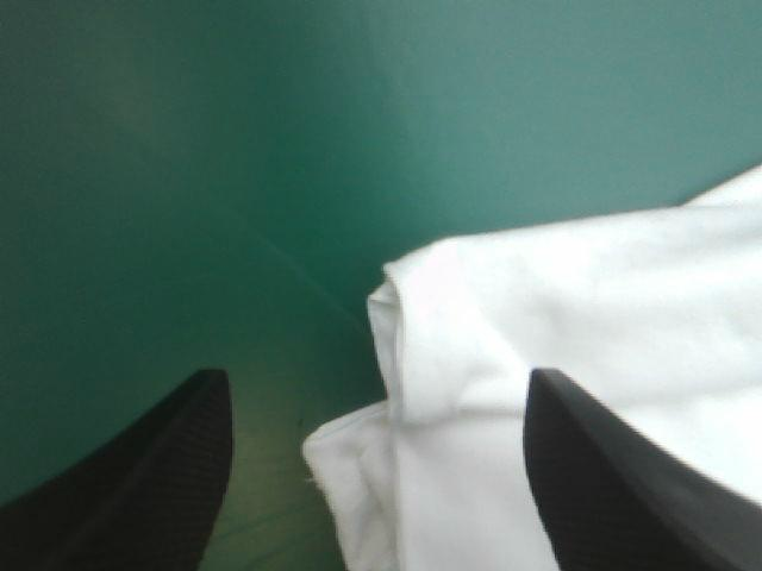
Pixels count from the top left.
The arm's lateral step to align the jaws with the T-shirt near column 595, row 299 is 6.0 cm right.
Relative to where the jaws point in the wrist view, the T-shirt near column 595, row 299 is 0.3 cm up.
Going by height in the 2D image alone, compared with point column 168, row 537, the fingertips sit higher.
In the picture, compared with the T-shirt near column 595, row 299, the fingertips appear lower.
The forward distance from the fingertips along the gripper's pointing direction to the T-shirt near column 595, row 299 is 4.7 cm.
